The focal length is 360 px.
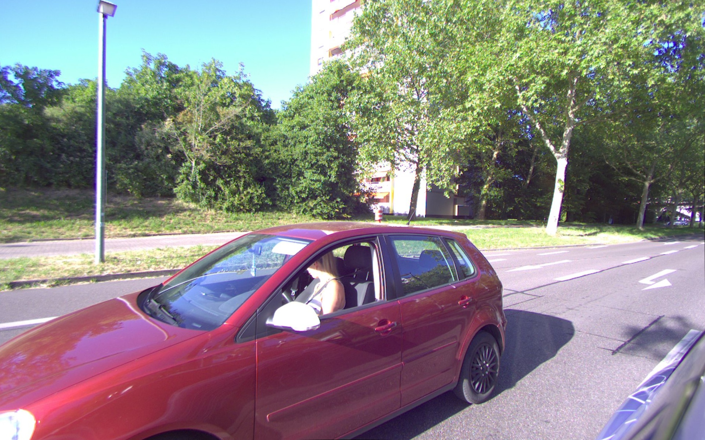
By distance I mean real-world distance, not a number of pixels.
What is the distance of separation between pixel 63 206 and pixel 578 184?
46271 mm

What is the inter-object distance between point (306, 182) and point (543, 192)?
35306mm

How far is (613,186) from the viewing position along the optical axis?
4854 centimetres

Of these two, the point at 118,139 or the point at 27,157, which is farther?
the point at 118,139

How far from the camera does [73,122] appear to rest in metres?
20.5

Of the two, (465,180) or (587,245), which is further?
(465,180)

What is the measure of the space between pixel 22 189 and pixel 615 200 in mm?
59534

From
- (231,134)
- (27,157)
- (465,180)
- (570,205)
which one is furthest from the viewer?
(570,205)

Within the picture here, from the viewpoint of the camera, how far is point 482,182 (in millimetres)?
42501

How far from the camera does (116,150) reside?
18749 mm

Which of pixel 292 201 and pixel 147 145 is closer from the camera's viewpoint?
pixel 147 145

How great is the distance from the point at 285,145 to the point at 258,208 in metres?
4.57

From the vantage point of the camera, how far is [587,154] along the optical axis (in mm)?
45108

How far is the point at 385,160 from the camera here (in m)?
22.0

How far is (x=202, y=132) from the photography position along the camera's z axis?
20.1m

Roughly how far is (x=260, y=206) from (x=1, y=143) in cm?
1199

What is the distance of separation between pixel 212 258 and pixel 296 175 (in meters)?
19.7

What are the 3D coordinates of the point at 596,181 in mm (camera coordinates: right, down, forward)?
(32916, -4403, 48149)

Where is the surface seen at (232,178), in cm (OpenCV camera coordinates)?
(-644, -198, 2032)

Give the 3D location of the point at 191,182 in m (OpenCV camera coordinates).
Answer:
(-8.23, -1.73, 19.24)

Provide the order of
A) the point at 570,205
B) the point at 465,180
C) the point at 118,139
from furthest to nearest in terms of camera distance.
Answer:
the point at 570,205 → the point at 465,180 → the point at 118,139

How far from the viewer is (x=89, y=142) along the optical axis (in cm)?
1864

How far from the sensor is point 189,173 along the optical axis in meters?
19.3
